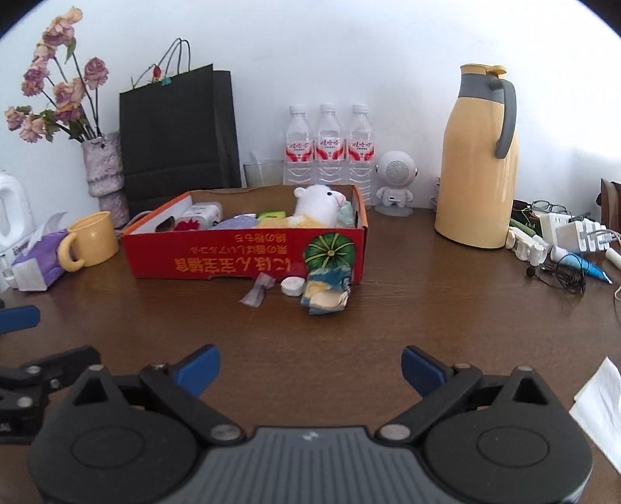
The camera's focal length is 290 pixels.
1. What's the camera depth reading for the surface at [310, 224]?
337mm
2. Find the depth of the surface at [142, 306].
313mm
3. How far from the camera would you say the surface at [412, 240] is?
457mm
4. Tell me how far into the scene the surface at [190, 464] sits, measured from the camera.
43mm
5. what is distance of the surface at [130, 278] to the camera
374mm
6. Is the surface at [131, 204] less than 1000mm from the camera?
Yes
